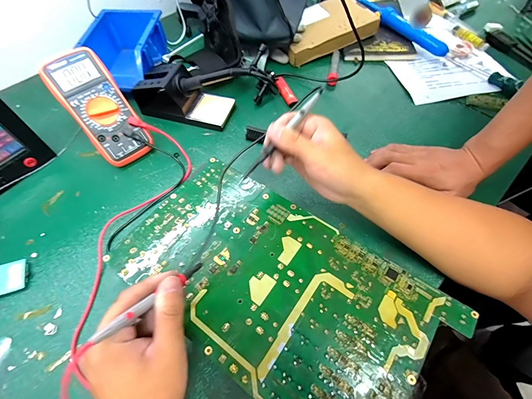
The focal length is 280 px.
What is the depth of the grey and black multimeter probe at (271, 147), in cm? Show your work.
Endpoints: (323, 88), (239, 183)
Real span ~ 14.0 cm
Span in the image = sqrt((323 - 239)**2 + (183 - 88)**2) = 127 px
Depth = focal length * real span / span in the image = 280 * 14.0 / 127 = 30.9 cm
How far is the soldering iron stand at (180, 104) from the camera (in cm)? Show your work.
Endpoints: (134, 86), (234, 108)
Real span ~ 17.8 cm
Span in the image = sqrt((234 - 134)**2 + (108 - 86)**2) = 102 px
Depth = focal length * real span / span in the image = 280 * 17.8 / 102 = 48.9 cm
